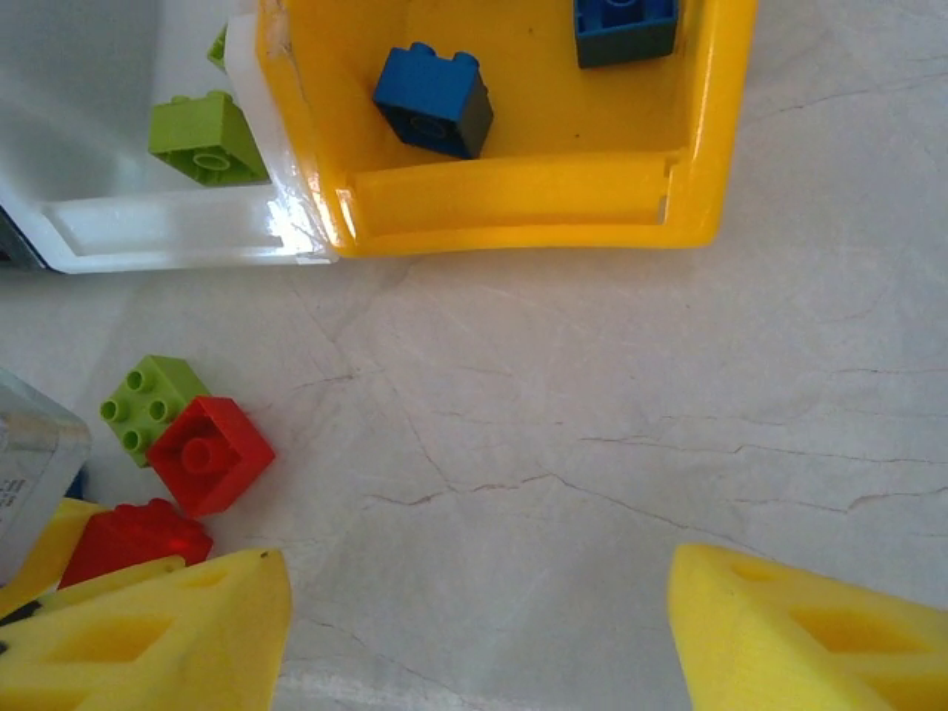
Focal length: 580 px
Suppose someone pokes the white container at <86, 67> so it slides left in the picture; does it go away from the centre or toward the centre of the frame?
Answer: Away from the centre.
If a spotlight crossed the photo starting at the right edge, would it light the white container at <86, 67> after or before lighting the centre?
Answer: After.
